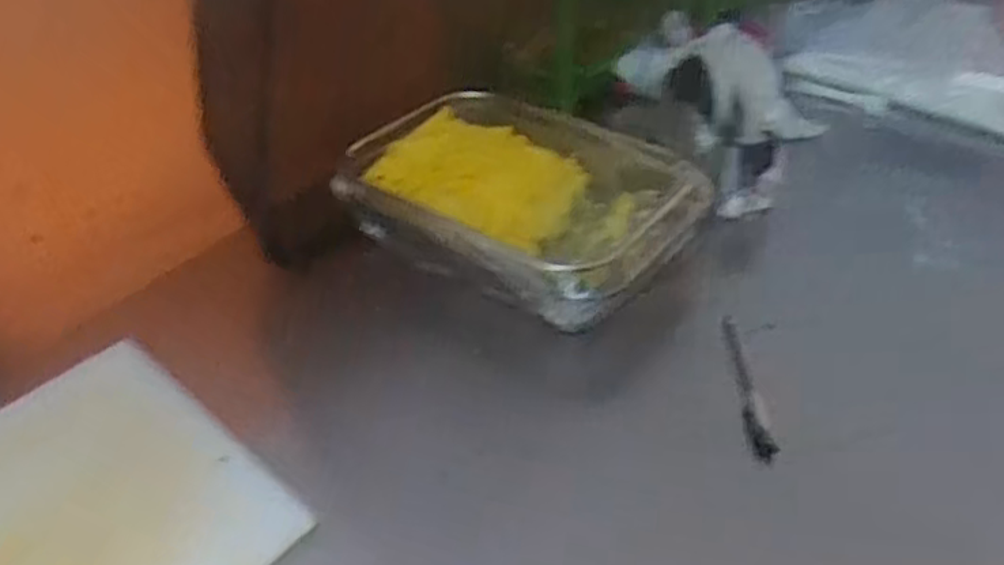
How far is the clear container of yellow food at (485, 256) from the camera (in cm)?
75.0
